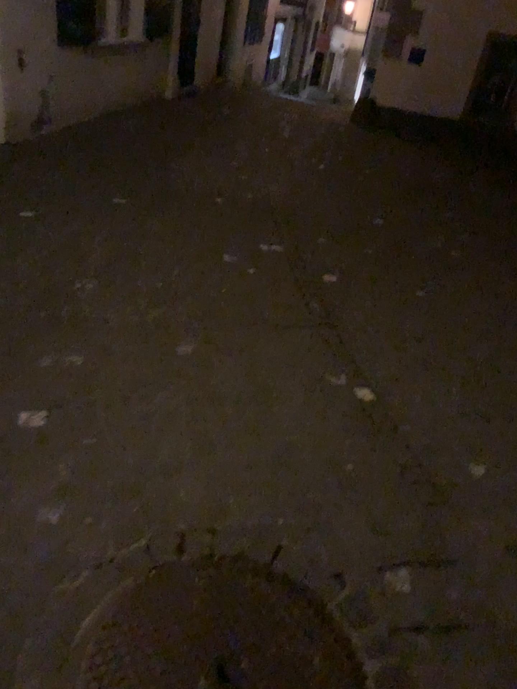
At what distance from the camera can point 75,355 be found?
269 centimetres

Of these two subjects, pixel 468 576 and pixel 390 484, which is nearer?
pixel 468 576

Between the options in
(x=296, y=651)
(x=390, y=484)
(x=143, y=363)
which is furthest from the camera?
(x=143, y=363)

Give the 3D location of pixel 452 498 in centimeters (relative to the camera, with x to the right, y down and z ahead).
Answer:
(74, 61, 217)

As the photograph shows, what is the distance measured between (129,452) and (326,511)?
747 mm

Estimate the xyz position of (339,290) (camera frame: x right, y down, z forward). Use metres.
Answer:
(0.56, -0.32, 3.89)

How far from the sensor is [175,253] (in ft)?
13.2

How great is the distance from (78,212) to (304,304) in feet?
6.42

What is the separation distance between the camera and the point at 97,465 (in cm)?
202

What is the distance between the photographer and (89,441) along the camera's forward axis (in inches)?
84.2

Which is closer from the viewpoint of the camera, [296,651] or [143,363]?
[296,651]

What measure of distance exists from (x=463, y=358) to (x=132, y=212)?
2786mm

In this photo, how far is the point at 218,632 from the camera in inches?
58.7

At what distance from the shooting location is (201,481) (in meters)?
2.03

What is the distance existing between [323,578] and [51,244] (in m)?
2.89

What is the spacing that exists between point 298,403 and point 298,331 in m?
0.77

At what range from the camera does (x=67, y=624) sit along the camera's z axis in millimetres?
1442

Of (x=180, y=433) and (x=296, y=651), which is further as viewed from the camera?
(x=180, y=433)

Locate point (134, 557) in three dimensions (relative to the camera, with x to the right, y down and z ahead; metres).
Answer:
(-0.36, 0.65, 1.68)

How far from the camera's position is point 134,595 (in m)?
1.56

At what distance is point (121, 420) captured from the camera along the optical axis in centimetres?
229

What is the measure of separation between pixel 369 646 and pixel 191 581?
0.51 m

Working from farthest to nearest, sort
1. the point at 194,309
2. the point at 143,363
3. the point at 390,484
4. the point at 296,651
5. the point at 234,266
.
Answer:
the point at 234,266, the point at 194,309, the point at 143,363, the point at 390,484, the point at 296,651
